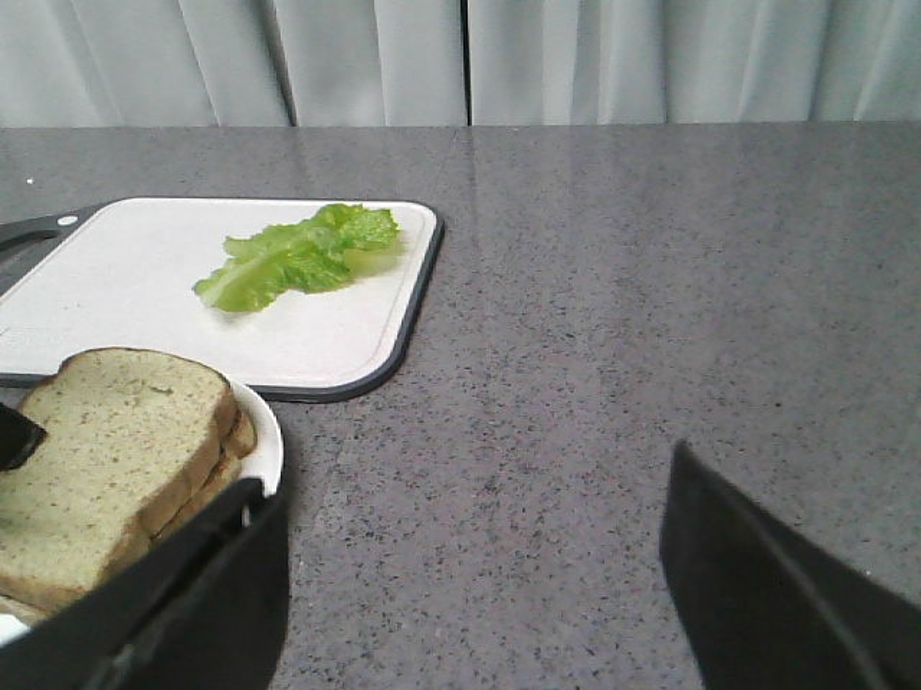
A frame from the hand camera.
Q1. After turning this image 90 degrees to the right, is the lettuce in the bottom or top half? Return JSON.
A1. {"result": "top"}

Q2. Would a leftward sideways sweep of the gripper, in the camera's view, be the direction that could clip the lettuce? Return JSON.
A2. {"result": "yes"}

